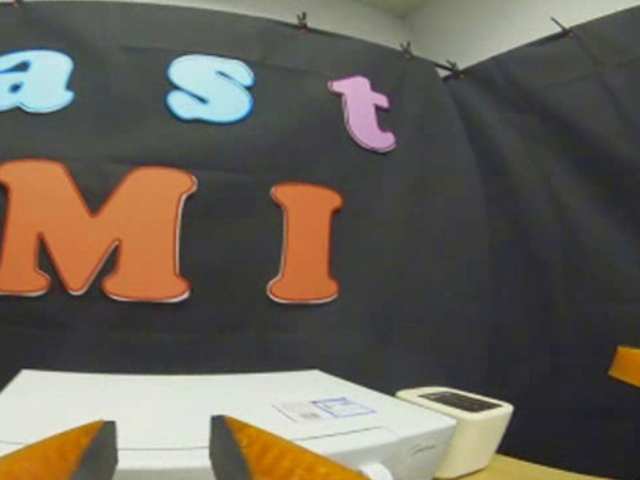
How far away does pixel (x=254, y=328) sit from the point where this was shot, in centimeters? About 75.2 centimeters.
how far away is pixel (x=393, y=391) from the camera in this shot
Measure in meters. Its depth is about 0.826 meters.
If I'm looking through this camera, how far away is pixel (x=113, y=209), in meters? 0.675 meters.
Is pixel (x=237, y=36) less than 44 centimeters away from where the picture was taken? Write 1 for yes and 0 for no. 0
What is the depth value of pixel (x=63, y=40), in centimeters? Estimated at 72.9 centimeters.
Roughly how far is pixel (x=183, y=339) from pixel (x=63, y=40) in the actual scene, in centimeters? Approximately 80.1 centimeters.
